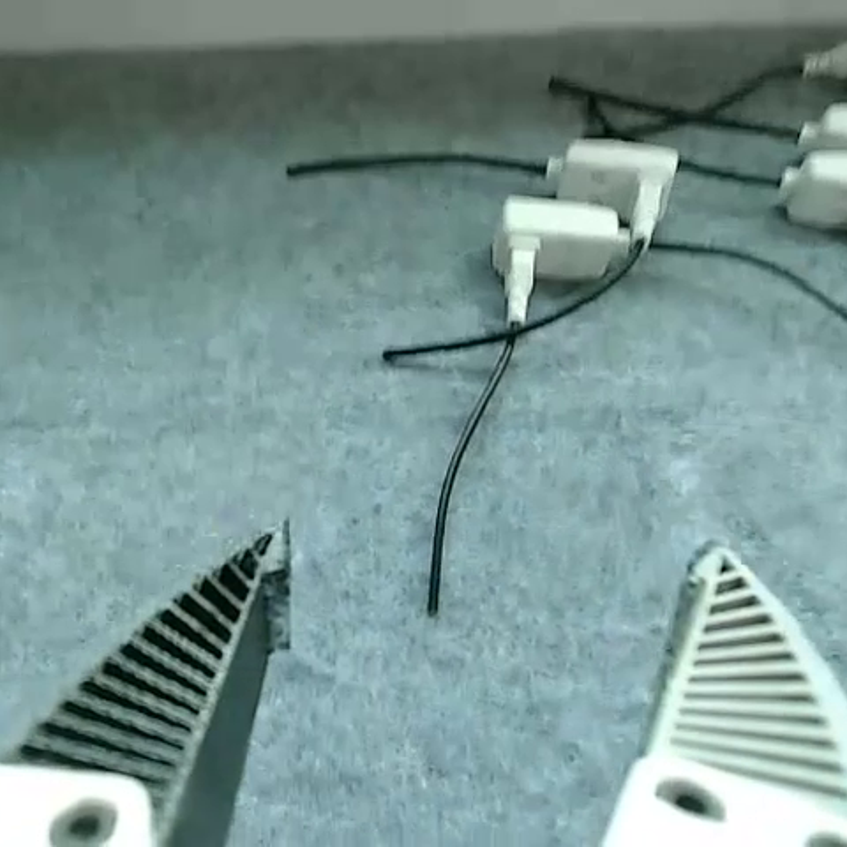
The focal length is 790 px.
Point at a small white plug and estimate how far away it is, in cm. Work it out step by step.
Position in the image: (620, 175)
Endpoints: (549, 166), (667, 198)
Size in the image = √((667 − 549)² + (198 − 166)²) = 122 px
True size ≈ 5.5 cm
Depth = focal length × true size ÷ size in the image = 790 × 5.5 ÷ 122 = 35.6 cm
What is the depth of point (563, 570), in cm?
27.2
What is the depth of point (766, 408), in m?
0.308
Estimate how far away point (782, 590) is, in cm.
26.5
